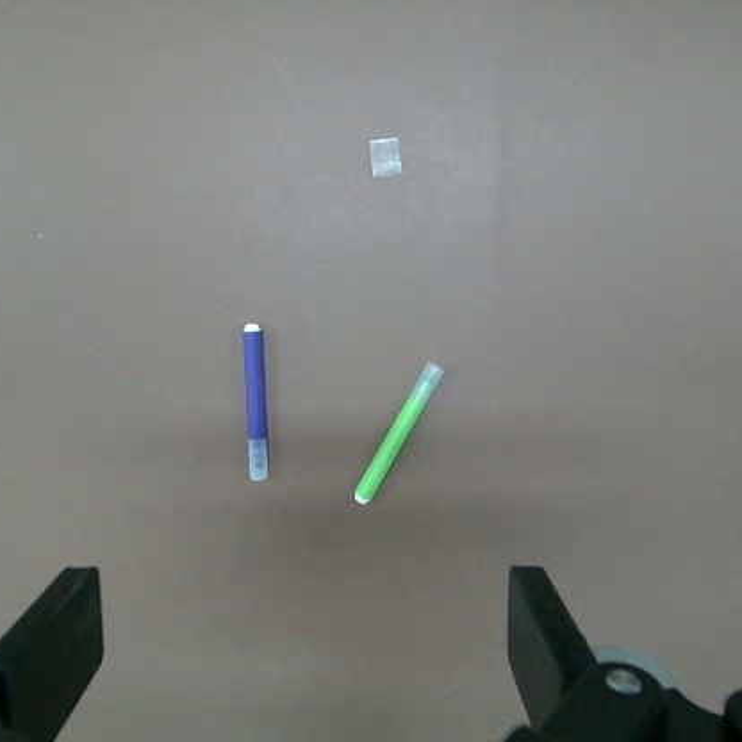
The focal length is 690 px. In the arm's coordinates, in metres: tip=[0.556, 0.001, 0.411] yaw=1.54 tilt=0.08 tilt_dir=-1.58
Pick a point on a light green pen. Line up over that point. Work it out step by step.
Light green pen: at (412, 407)
Spot straight below the gripper: (376, 351)
Error right in the picture: about 0.029 m
Error up in the picture: about -0.045 m
Picture right, in the arm's axes = (cos(yaw), sin(yaw)) = (cos(1.54), sin(1.54)) = (0.031, 1.000)
Picture up, in the arm's axes = (-sin(yaw), cos(yaw)) = (-1.000, 0.031)
Move = error right * picture right + error up * picture up = 0.029 * (0.031, 1.000) + (-0.045) * (-1.000, 0.031) = (0.046, 0.028) m
Goal = tip + move = (0.556, 0.001) + (0.046, 0.028) = (0.602, 0.029) m
Distance to move = sqrt(0.046^2 + 0.028^2) = 0.054 m
Already lined up (within 0.02 m)? 0.054 >= 0.02, so no
